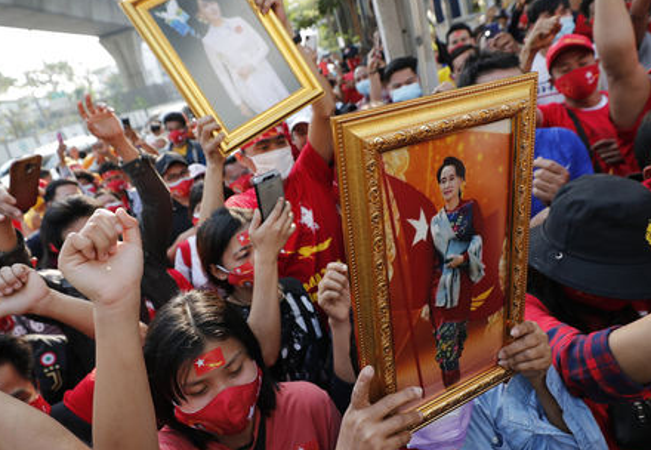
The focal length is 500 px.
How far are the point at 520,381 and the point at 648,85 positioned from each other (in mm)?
2017

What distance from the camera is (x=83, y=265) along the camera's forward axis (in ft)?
4.04

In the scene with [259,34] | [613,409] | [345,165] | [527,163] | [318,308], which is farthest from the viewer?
[318,308]

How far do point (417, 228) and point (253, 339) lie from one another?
0.90 m

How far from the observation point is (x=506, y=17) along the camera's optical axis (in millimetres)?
11699

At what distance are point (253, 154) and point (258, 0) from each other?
47.7 inches

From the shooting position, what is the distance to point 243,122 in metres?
2.20

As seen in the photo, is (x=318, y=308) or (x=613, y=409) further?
(x=318, y=308)

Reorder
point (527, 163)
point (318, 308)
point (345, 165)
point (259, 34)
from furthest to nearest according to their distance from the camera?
1. point (318, 308)
2. point (259, 34)
3. point (527, 163)
4. point (345, 165)

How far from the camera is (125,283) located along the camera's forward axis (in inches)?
48.9

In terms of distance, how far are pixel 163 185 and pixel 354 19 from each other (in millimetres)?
12669

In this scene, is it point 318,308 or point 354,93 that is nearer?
point 318,308

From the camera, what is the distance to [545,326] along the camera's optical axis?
5.16ft

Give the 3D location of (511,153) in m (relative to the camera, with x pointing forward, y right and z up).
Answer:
(1.21, 0.45, 0.17)

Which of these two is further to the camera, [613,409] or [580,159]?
[580,159]

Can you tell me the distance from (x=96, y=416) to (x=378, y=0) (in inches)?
224

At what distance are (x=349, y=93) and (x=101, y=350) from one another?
9.43 metres

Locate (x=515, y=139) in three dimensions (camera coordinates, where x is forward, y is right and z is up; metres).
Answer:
(1.20, 0.46, 0.20)

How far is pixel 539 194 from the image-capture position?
2144 mm

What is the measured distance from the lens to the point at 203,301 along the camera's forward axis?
1.82 meters

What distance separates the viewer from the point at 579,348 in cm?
138

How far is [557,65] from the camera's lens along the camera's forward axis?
10.9ft

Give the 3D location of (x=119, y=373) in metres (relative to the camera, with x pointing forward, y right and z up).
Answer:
(1.23, -0.52, -0.37)
